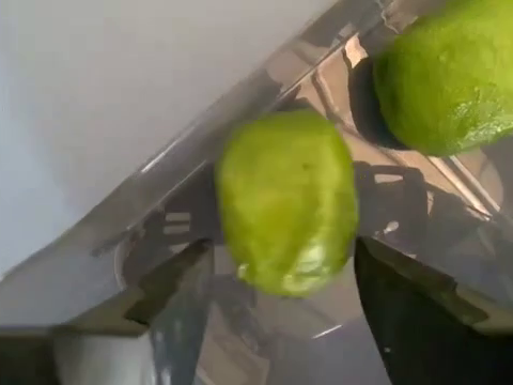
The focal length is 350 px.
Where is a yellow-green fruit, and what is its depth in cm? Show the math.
Location: (284, 176)
Edges: (277, 113), (298, 295)
Size in pixels = sqrt((298 - 277)**2 + (295 - 113)**2) = 183 px
Real size ~ 5.5 cm
Depth = focal length * real size / size in pixels = 350 * 5.5 / 183 = 10.5 cm
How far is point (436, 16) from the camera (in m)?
0.102
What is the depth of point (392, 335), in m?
0.081
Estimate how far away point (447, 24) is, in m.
0.097
